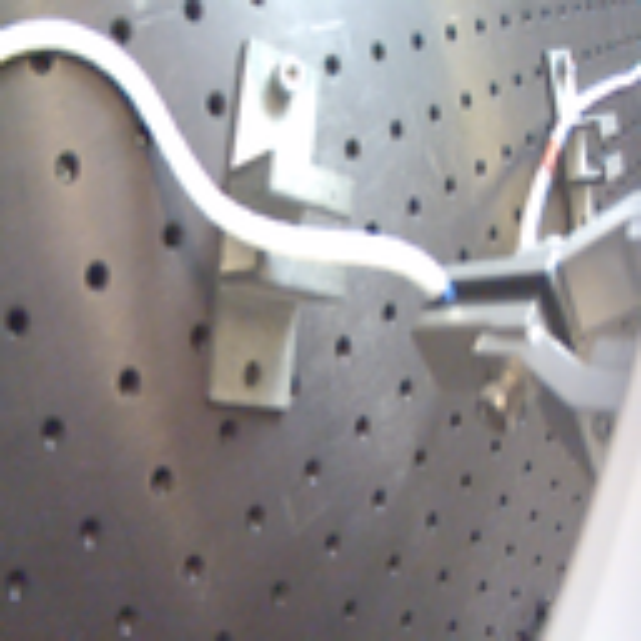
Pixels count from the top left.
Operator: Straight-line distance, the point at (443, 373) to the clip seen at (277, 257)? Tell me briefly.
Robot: 46 millimeters or so.
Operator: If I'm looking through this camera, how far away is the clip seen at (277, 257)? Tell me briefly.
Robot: Somewhere near 128 millimeters.
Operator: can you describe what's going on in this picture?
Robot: a grey metal board covered in a grid of holes has a few metal brackets and holders mounted on it. a thick white cable curves in from the left and runs to a holder on the right, where another thin white cable goes up toward the edge. the picture is a bit blurry and there's a pale, out-of-focus shape in the bottom right corner.
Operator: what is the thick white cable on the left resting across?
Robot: it's lying across a metal bracket that's mounted on the perforated metal board.
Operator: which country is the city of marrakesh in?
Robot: marrakesh is in morocco.
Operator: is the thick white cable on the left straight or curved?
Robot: it's curved, bending in a loose s shape.
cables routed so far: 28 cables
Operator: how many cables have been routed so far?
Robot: 28 cables
